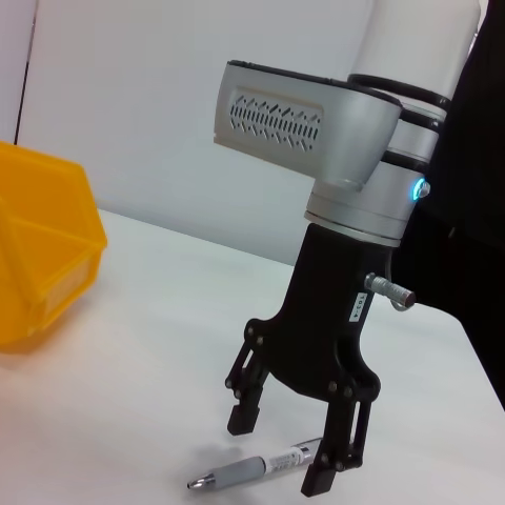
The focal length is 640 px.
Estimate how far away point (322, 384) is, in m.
0.32
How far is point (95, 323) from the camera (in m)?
0.53
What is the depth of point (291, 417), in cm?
47.2
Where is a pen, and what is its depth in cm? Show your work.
Position in the image: (256, 466)
Endpoints: (252, 456), (259, 480)
Span in the image = √((259 - 252)² + (480 - 456)²) = 25 px
Actual span ≈ 1.4 cm
Distance from the camera = focal length × actual span / span in the image = 640 × 1.4 / 25 = 35.8 cm
